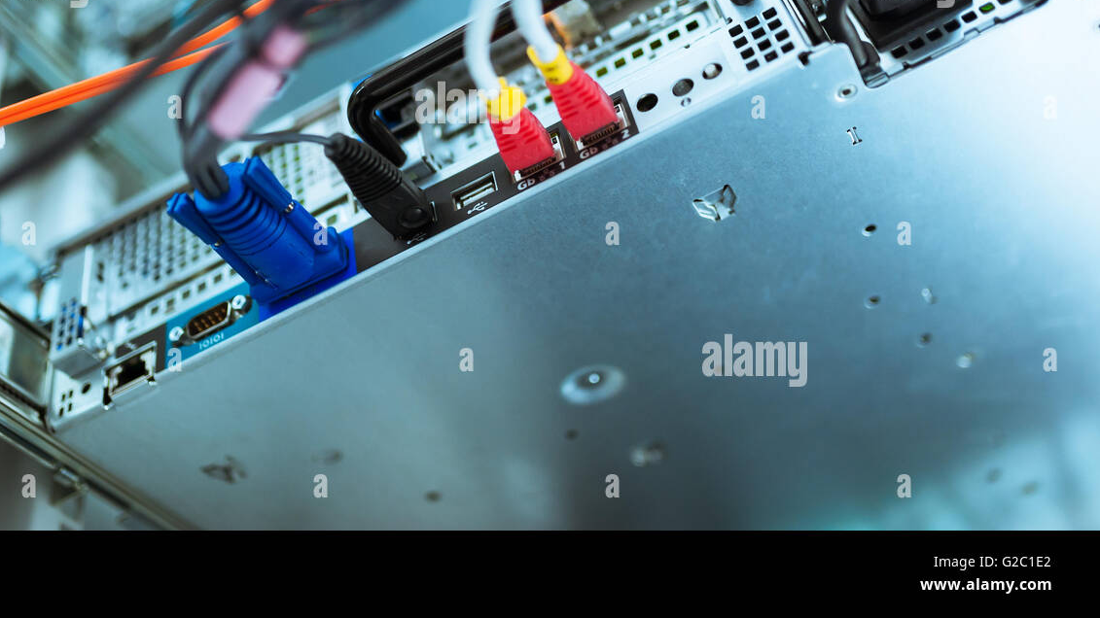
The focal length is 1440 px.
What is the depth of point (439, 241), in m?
0.393
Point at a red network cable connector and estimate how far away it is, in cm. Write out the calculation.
Pixel: (518, 132)
Edges: (500, 93), (535, 166)
Span in pixels = √((535 - 500)² + (166 - 93)²) = 81 px
Actual span ≈ 2.2 cm
Distance = focal length · actual span / span in pixels = 1440 · 2.2 / 81 = 39.1 cm
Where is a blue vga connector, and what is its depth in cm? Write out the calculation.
Pixel: (266, 237)
Edges: (177, 192), (336, 283)
Span in pixels = √((336 - 177)² + (283 - 192)²) = 183 px
Actual span ≈ 5.0 cm
Distance = focal length · actual span / span in pixels = 1440 · 5.0 / 183 = 39.3 cm
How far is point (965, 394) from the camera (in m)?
0.458
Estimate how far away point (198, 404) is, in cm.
43.6
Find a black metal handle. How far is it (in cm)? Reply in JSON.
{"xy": [550, 1], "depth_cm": 40.7}
